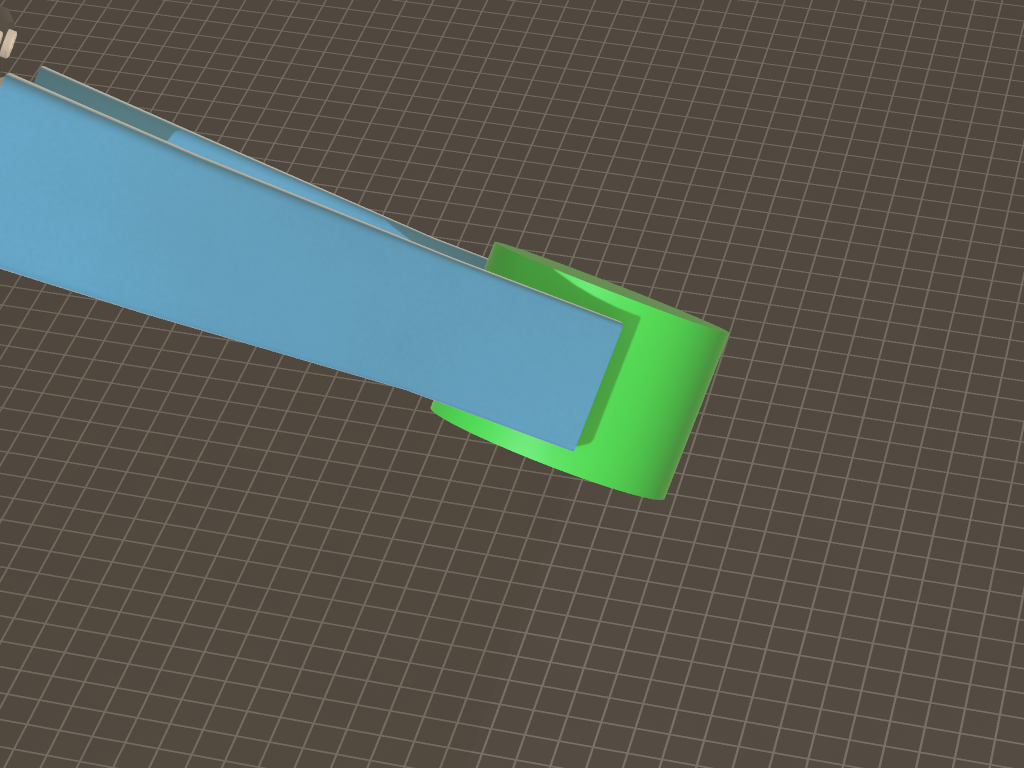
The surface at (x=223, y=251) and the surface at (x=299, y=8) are 1.850 m apart.
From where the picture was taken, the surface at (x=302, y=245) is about 0.476 m away.
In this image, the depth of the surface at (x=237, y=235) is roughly 0.471 m.
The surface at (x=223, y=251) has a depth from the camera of 0.470 m.
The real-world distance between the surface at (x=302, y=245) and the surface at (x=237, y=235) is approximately 0.011 m.
